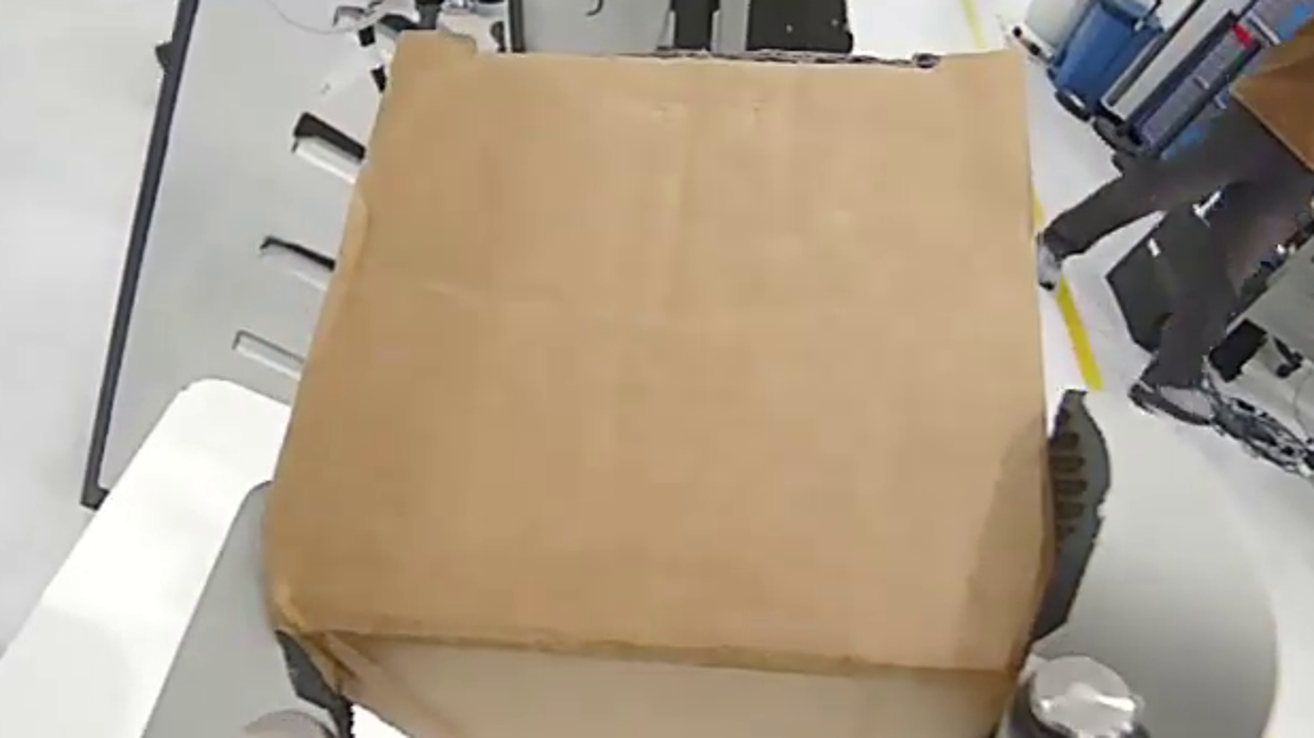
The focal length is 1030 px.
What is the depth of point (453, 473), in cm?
10.5
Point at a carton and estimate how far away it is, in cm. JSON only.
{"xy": [668, 417], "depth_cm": 10.9}
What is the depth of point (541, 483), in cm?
10.5
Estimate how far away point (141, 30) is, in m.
2.030
